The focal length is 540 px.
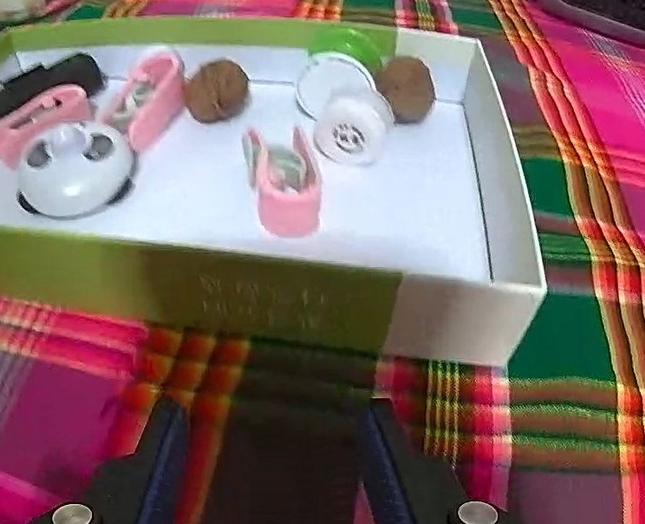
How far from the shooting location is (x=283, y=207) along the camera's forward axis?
16.9 cm

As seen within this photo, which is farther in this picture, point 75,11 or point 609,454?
point 75,11

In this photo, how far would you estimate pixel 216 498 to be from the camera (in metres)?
0.12

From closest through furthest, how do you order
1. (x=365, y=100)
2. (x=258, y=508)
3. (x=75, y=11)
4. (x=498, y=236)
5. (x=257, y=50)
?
(x=258, y=508)
(x=498, y=236)
(x=365, y=100)
(x=257, y=50)
(x=75, y=11)

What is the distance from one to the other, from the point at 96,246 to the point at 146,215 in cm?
5.7

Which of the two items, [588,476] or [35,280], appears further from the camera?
[35,280]

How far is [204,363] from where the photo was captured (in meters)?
0.14

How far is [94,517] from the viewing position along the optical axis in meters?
0.07

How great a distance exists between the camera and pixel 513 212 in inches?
6.10

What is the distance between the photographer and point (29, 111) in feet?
0.66

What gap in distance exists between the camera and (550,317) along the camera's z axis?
16.1 cm

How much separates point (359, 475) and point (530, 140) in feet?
0.56

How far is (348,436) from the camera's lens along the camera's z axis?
132mm

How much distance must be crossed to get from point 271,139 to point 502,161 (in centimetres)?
9.4

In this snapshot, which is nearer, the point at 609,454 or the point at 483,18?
the point at 609,454

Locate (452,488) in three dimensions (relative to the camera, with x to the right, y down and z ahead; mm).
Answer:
(23, 39, 85)

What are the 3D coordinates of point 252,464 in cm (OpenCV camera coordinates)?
(-1.7, 5.1, 12.6)

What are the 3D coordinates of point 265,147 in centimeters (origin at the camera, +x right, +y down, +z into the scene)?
(-1.9, -4.0, 18.2)

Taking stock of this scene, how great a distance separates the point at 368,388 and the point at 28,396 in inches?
3.84

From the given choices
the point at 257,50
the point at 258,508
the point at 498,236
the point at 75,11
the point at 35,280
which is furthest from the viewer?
the point at 75,11

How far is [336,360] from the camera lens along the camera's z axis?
14.8 cm

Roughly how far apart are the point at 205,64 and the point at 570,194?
0.531ft
